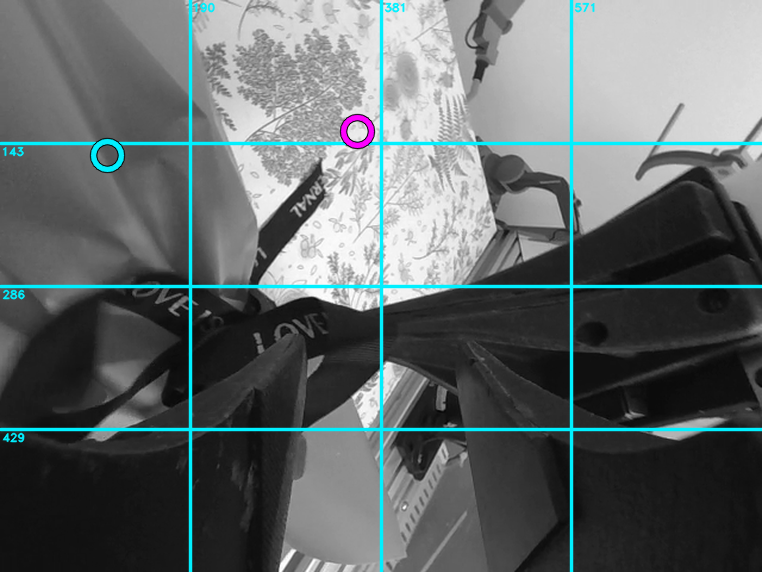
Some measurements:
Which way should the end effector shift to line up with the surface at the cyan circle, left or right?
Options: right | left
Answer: left
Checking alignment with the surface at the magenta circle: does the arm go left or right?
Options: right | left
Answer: left
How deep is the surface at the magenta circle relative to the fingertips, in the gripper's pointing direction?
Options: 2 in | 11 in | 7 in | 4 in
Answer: 11 in
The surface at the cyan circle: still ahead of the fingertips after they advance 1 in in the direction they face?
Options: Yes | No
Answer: Yes
